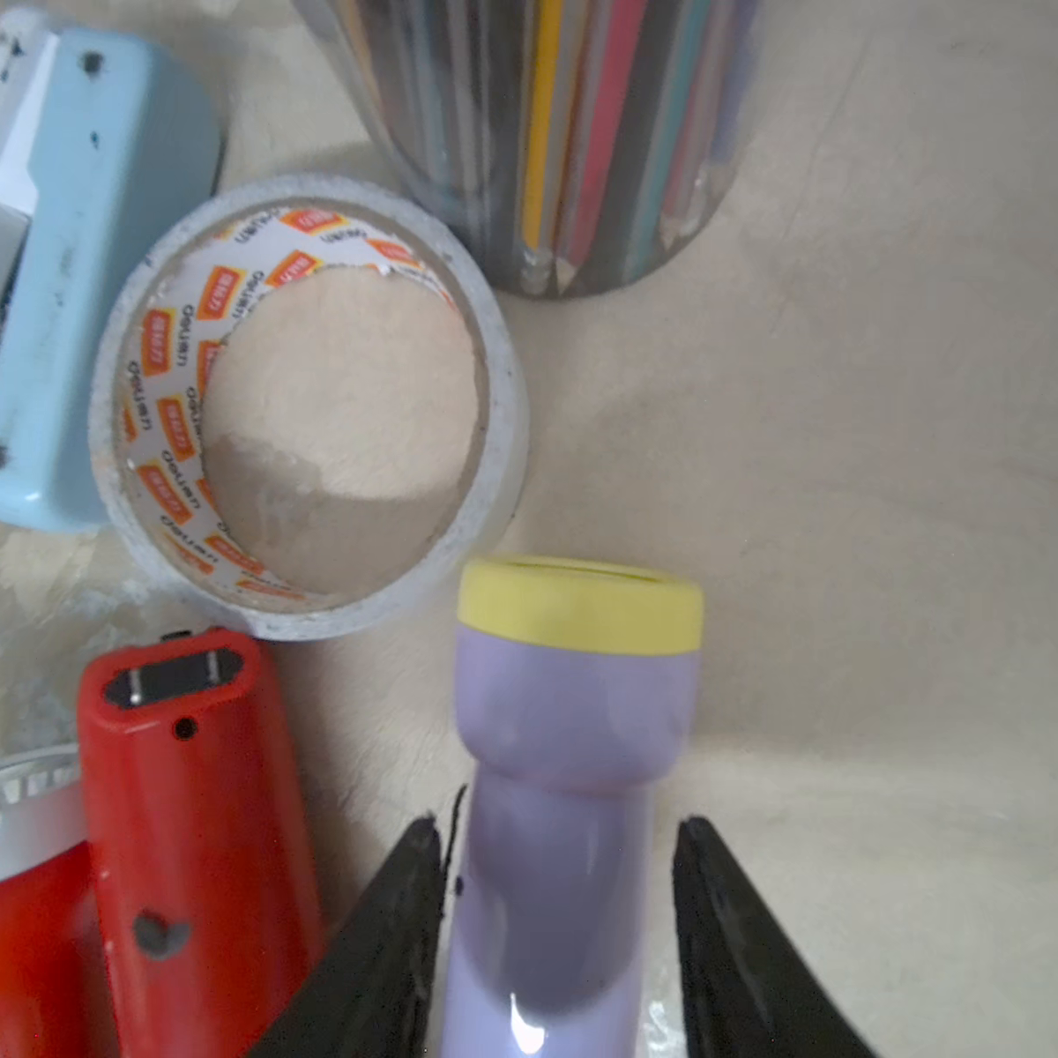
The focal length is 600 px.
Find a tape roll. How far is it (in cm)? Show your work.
Position in the image: (279, 229)
Endpoints: (234, 190), (370, 625)
Span in the image = √((370 − 234)² + (625 − 190)²) = 456 px
Actual span ≈ 9.2 cm
Depth = focal length × actual span / span in the image = 600 × 9.2 / 456 = 12.1 cm
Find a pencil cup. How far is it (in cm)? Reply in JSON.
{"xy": [555, 119], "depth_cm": 9.2}
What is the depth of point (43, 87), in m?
0.13
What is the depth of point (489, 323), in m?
0.12
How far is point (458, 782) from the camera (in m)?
0.14
